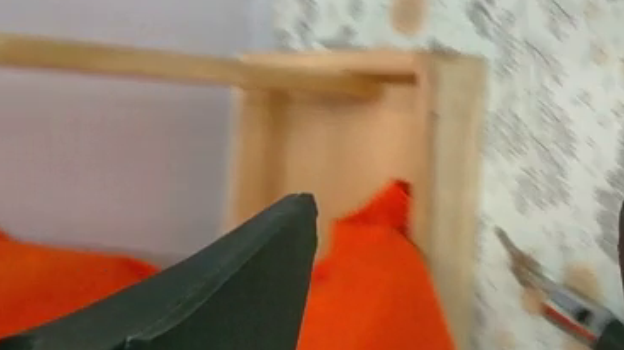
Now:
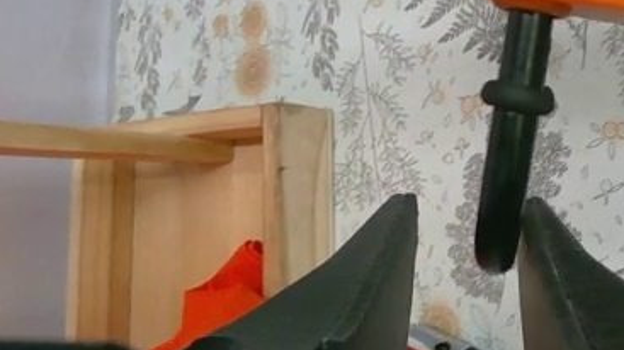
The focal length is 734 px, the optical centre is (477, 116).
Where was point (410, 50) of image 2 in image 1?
[573, 4]
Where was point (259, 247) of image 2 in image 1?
[406, 187]
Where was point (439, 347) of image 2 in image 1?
[579, 311]
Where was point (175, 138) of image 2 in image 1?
[332, 73]
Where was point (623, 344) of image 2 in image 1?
on the gripper
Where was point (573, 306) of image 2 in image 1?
on the gripper
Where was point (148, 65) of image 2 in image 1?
out of view
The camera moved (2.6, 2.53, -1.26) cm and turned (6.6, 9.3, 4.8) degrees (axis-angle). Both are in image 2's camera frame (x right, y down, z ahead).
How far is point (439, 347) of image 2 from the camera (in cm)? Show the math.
Match in image 1: (579, 311)
Lens distortion: small
With the camera's turn undone = (579, 311) rotated by (-6.6, -9.3, -4.8) degrees = (481, 397)
Shift in y = 397 − 347 = 50 px
Pixels from centre = 397 − 116 = 281 px
Depth = (focal length × move down − pixels from centre × move ahead) / shift = (734 × 2.53 − 281 × (-1.26)) / 50 = (1857.02 − (-354.06)) / 50 = 2211.08 / 50 = 44.2 cm
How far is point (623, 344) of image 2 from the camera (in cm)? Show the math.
Match in image 1: it moves with the camera, so can't triangulate
Estimated depth ≈ 7.6 cm
